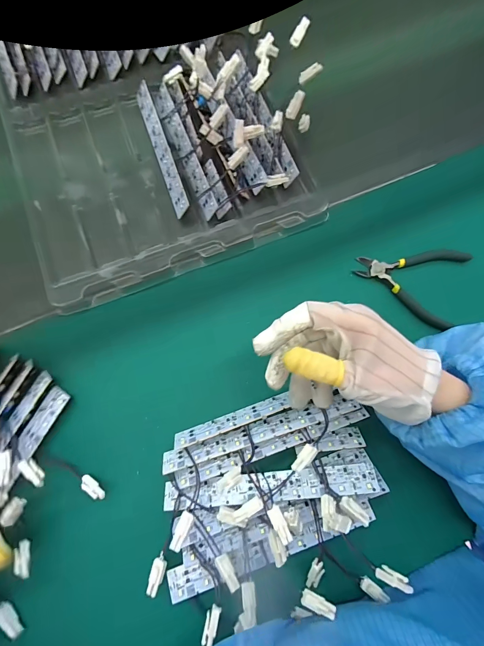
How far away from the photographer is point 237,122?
32.4cm

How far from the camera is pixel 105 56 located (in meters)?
0.40

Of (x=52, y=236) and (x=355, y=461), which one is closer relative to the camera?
(x=355, y=461)

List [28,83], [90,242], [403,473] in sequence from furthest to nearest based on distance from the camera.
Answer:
[28,83] > [90,242] > [403,473]

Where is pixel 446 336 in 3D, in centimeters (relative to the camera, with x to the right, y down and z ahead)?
(18.7, 1.3, 28.3)

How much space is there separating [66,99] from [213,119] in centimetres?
21.4

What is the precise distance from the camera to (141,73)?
1.326ft

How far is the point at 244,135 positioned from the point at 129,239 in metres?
0.17

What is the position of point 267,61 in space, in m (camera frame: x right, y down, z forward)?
(0.029, -0.302, 0.358)

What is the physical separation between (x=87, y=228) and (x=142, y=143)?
13.1 centimetres

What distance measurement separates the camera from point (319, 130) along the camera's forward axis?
0.47m

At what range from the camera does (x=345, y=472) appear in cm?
27.9

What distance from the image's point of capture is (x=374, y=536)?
0.924 feet

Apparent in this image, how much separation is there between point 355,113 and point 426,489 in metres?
0.48

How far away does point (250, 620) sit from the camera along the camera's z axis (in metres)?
0.23

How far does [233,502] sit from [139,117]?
17.73 inches

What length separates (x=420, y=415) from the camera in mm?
214

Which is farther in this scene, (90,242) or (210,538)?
(90,242)

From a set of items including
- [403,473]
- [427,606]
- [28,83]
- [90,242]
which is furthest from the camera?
[28,83]

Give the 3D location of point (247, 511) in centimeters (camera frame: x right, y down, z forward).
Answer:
(0.5, 15.4, 25.4)

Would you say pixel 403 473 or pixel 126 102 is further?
pixel 126 102

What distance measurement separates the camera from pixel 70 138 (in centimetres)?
38.1

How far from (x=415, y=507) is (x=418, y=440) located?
11.3 centimetres
